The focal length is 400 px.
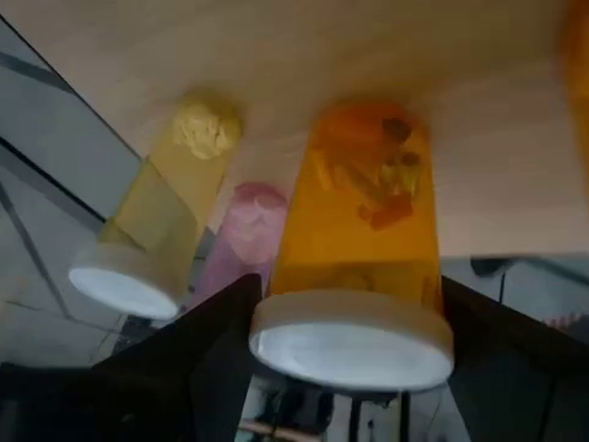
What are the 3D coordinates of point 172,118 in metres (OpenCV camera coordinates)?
(-0.036, -0.031, 0.121)

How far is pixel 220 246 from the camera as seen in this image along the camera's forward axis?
139 mm

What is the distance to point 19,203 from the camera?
228.5cm

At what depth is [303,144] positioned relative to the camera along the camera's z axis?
0.410ft

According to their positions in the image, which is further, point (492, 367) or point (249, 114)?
point (249, 114)

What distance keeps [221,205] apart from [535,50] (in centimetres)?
11.8

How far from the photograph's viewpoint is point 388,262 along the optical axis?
8.4cm

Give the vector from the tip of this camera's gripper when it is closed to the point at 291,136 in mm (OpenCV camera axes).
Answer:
(-17, -46, 15)

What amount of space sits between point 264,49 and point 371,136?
0.035m

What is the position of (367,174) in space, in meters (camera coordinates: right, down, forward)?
(0.018, -0.011, 0.096)

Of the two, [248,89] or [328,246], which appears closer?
[328,246]

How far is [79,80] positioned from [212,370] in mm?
104

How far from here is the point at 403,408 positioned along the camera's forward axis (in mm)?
2766

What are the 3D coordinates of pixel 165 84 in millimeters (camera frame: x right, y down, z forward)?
(-37, -40, 117)

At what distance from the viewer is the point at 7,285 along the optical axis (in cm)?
340.6

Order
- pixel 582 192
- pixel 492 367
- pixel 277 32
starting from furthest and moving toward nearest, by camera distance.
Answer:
pixel 582 192 > pixel 277 32 > pixel 492 367

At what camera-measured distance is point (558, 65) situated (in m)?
0.087

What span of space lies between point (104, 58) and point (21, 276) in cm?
377.4

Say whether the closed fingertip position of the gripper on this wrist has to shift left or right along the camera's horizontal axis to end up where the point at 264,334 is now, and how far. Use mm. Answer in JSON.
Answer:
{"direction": "left", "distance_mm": 22}

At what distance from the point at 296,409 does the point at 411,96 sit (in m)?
2.506

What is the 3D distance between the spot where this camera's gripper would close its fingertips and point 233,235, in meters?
0.050

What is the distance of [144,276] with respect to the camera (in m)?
0.089

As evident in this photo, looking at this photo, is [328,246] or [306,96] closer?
[328,246]

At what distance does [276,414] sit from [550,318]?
1664mm

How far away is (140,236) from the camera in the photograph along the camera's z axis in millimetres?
94

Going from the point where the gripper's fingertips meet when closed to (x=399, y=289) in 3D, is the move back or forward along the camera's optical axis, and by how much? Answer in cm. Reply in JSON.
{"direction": "back", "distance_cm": 2.9}

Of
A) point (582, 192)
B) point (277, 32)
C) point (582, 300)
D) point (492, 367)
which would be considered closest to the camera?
point (492, 367)
